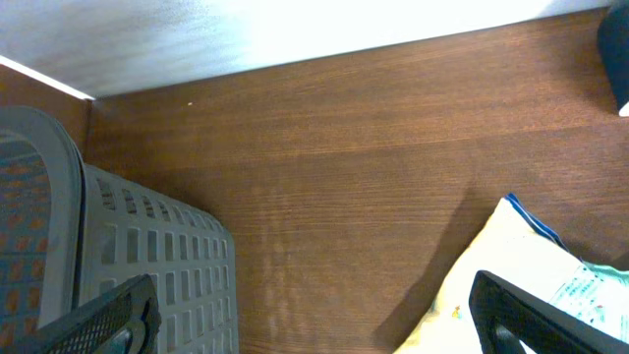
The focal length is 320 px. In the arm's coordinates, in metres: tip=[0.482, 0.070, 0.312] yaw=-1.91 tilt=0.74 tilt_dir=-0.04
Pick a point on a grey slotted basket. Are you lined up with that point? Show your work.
Grey slotted basket: at (153, 236)
Spot straight below the gripper: (381, 266)
Error right in the picture ≈ -0.194 m
Error up in the picture ≈ 0.027 m
Picture right, in the arm's axes = (cos(yaw), sin(yaw)) = (cos(-1.91), sin(-1.91)) = (-0.333, -0.943)
Picture up, in the arm's axes = (-sin(yaw), cos(yaw)) = (0.943, -0.333)
Move = error right · picture right + error up · picture up = -0.194 · (-0.333, -0.943) + 0.027 · (0.943, -0.333) = (0.090, 0.174) m
Goal = tip + move = (0.482, 0.070) + (0.090, 0.174) = (0.572, 0.244) m
Length of the move = √(0.090² + 0.174²) = 0.196 m
Lined up (within 0.02 m)? 0.196 ≥ 0.02, so no
